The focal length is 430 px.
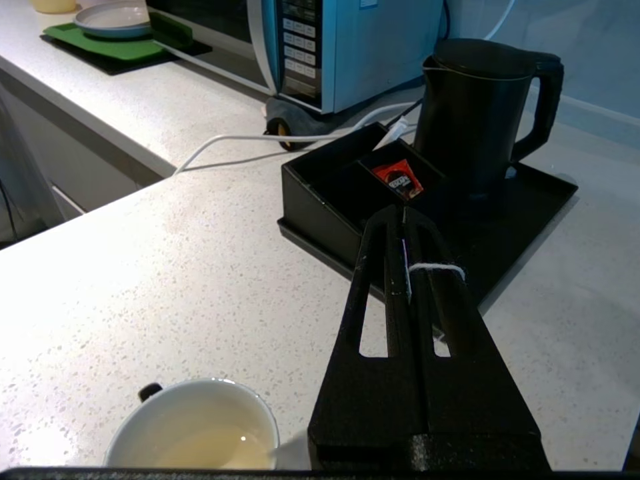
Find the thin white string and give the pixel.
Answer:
(435, 267)

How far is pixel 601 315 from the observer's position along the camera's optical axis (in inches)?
16.93

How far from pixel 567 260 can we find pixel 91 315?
20.44 inches

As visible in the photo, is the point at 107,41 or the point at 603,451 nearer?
the point at 603,451

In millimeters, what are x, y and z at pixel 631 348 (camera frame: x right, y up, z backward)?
(310, -108, -399)

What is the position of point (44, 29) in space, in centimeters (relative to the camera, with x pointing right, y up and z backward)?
(-63.7, 49.1, -107.4)

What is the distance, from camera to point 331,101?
2.254ft

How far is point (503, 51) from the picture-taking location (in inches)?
19.06

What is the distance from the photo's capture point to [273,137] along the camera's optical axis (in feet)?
2.13

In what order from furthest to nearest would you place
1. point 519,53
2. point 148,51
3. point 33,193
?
point 33,193, point 148,51, point 519,53

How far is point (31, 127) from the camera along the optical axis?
1.16m

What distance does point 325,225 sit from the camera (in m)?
0.46

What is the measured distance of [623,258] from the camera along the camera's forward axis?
0.49 meters

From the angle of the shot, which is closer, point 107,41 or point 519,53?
point 519,53

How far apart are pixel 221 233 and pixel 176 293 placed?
98 mm

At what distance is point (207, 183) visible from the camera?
1.974 feet

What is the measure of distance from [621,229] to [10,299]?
2.318 ft

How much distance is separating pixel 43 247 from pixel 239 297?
0.764ft
